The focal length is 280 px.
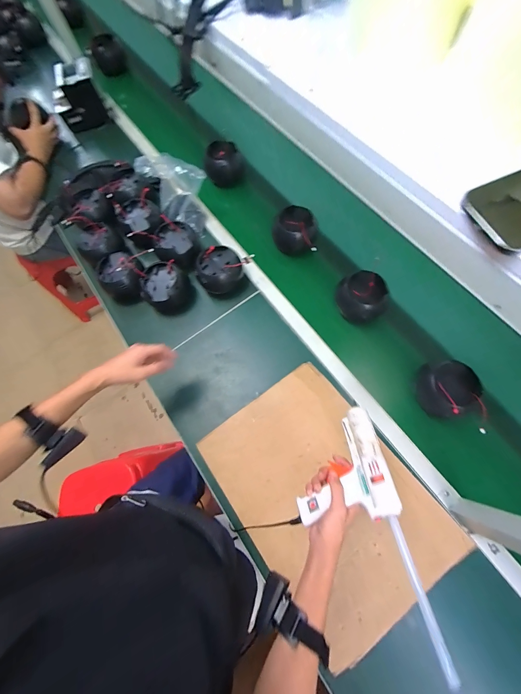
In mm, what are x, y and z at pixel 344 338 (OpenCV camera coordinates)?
(267, -27, 885)

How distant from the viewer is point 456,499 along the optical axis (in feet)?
1.92

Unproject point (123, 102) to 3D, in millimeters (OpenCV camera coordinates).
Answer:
(-652, -1163, 1317)

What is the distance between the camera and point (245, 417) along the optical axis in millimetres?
681

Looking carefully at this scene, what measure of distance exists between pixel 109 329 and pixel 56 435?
153.9 cm

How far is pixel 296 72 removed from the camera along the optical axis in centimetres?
40.2

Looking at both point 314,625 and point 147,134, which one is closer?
point 314,625

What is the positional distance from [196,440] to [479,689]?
29.76 inches

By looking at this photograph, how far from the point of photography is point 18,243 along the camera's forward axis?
1097 mm

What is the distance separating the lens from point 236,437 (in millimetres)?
666

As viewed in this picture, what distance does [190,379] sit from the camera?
0.74 m

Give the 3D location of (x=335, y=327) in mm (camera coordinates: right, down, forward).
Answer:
(245, -63, 907)

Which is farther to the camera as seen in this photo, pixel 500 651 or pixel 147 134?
pixel 147 134

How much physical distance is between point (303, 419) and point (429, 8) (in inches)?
25.54

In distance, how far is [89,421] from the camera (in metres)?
1.44

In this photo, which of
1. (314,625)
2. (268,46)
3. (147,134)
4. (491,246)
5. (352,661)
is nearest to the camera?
(491,246)

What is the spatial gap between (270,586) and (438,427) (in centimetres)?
51.0

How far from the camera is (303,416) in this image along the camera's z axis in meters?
0.66

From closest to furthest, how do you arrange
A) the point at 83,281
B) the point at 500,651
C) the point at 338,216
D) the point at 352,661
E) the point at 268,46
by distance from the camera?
the point at 268,46, the point at 352,661, the point at 500,651, the point at 338,216, the point at 83,281

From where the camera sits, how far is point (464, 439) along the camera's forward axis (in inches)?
24.83

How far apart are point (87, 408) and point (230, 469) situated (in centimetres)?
116.6

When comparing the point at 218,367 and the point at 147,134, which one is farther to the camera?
the point at 147,134

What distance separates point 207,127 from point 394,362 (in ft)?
4.11
